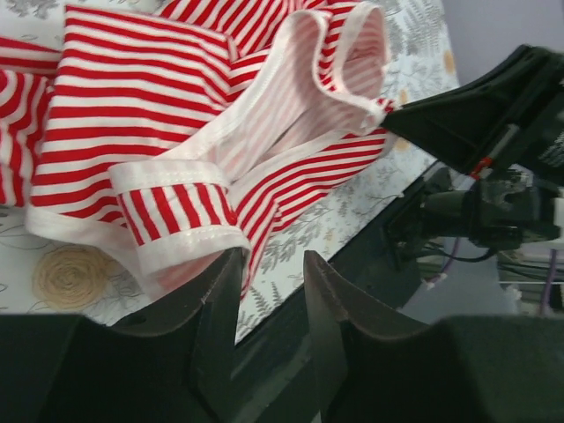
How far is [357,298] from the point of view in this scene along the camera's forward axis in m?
0.089

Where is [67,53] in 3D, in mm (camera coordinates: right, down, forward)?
(-96, -75, 158)

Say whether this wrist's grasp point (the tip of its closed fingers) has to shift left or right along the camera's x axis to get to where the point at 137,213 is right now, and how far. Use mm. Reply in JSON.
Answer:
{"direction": "left", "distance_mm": 64}

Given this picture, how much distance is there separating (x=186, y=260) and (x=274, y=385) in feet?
0.641

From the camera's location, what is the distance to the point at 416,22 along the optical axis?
493 millimetres

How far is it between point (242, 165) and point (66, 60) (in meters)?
0.112

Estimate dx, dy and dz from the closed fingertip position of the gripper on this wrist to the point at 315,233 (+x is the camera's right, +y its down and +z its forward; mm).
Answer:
(41, 1, 195)

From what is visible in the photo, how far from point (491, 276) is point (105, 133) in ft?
2.398

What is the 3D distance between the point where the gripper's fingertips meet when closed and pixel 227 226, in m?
0.040

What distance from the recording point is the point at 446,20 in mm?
597

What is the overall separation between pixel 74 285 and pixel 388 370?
0.209 metres

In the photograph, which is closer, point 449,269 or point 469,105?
point 469,105

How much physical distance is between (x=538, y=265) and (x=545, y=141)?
21.38 inches

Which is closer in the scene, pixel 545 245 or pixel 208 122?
pixel 208 122

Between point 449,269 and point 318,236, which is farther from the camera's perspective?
point 449,269

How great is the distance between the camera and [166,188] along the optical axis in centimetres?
16.7

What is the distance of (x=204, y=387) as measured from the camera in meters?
0.077

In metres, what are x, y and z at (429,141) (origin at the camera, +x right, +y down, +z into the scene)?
(0.133, -0.063, 0.295)

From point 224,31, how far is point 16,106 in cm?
13.2

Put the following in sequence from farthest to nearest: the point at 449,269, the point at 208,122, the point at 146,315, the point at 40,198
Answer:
the point at 449,269, the point at 208,122, the point at 40,198, the point at 146,315

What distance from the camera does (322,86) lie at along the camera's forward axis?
0.908 feet

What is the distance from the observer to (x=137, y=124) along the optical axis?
17.7 centimetres

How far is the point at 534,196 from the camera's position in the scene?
0.366 metres

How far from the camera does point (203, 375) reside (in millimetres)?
76

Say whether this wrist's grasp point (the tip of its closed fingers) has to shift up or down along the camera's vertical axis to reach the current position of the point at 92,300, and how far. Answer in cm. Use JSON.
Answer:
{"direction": "down", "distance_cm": 3.5}

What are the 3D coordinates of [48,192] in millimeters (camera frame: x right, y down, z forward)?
(-108, -11, 162)

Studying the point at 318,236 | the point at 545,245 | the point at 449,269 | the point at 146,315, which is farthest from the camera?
the point at 449,269
